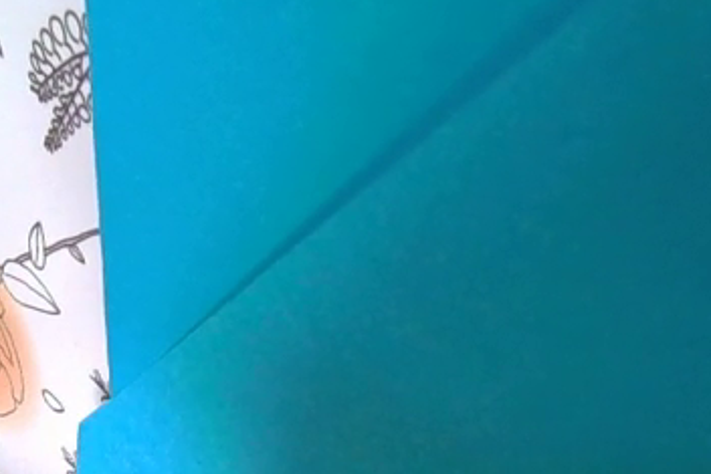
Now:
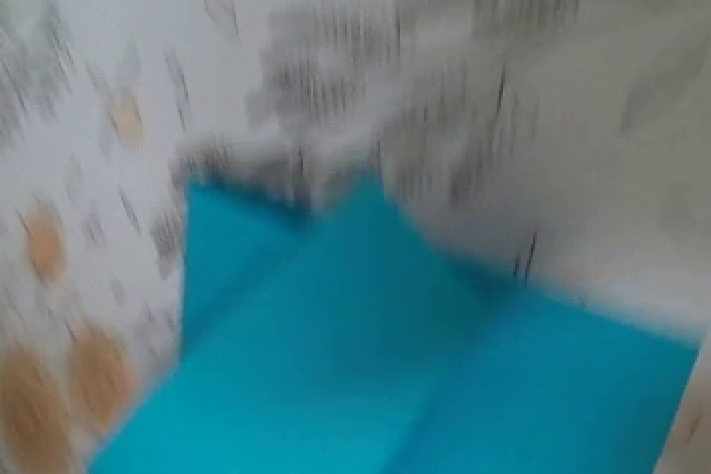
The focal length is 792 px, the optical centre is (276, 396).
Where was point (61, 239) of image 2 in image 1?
out of view
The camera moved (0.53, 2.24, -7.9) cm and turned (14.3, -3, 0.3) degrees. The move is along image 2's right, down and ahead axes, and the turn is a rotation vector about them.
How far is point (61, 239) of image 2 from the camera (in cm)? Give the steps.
Match in image 1: out of view, so can't triangulate
Depth by eye ≈ 19.1 cm
